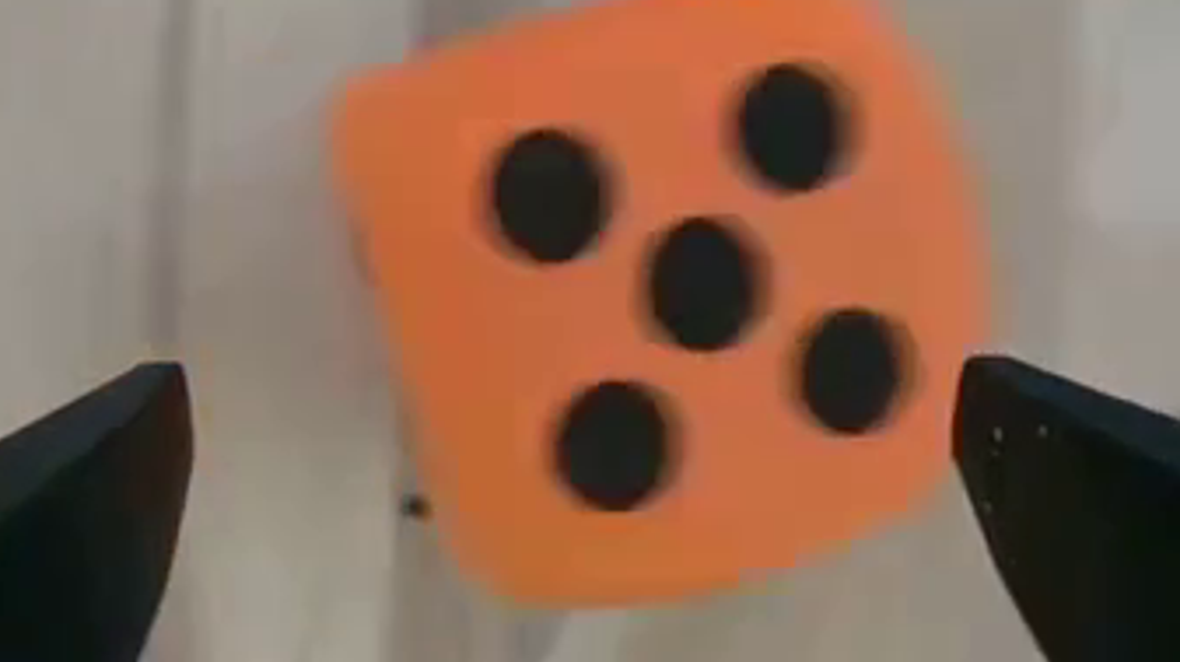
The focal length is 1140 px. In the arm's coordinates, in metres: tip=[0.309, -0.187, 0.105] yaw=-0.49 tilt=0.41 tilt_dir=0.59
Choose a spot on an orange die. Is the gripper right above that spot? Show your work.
Orange die: at (656, 187)
Spot straight below the gripper: (499, 359)
Offset right in the image ≈ 0.019 m
Offset up in the image ≈ 0.022 m
Image right, in the arm's axes = (cos(yaw), sin(yaw)) = (cos(-0.49), sin(-0.49)) = (0.882, -0.471)
Image up, in the arm's axes = (-sin(yaw), cos(yaw)) = (0.471, 0.882)
Move = offset right · image right + offset up · image up = 0.019 · (0.882, -0.471) + 0.022 · (0.471, 0.882) = (0.027, 0.010) m
Goal = tip + move = (0.309, -0.187) + (0.027, 0.010) = (0.336, -0.177) m
Distance to move = √(0.027² + 0.010²) = 0.029 m
Lined up (within 0.02 m)? 0.029 ≥ 0.02, so no
